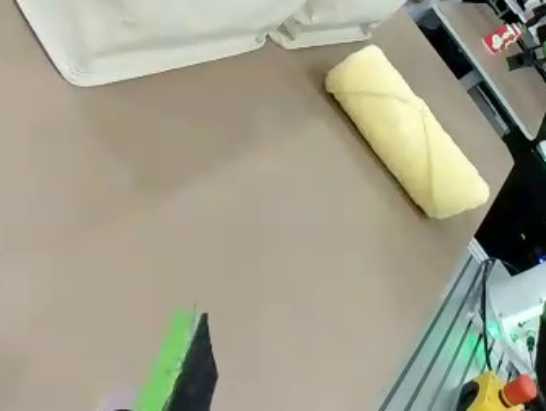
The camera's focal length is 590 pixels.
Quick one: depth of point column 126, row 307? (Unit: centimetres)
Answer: Close to 33.6 cm.
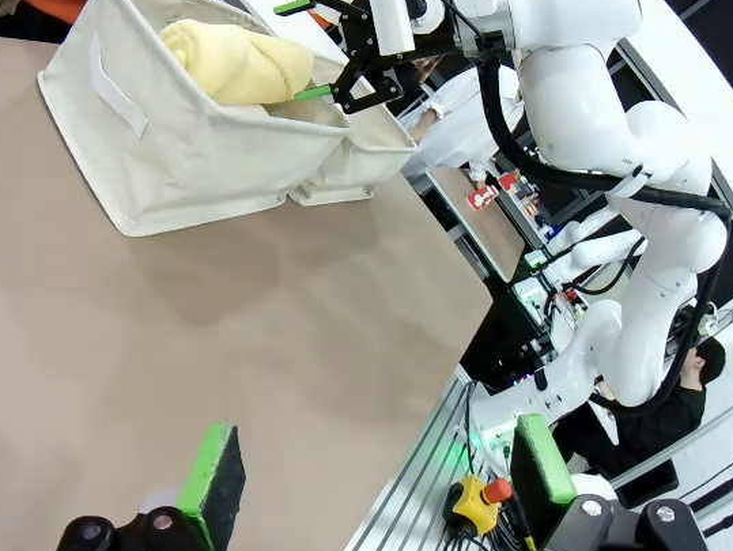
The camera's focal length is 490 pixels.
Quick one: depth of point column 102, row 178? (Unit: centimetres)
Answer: Close to 37.4 cm.
